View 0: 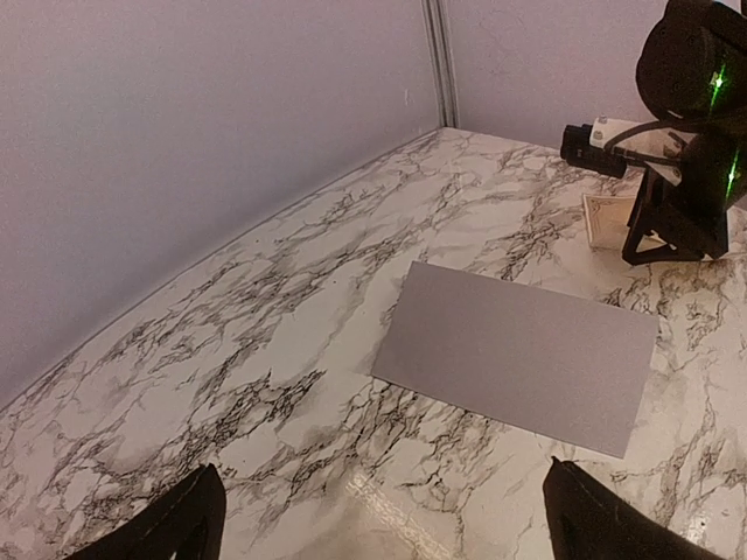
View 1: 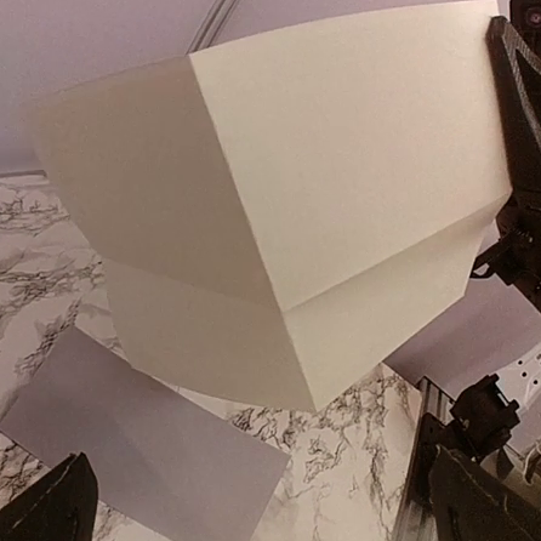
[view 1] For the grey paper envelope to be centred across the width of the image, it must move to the right.
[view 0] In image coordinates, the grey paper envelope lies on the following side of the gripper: right.
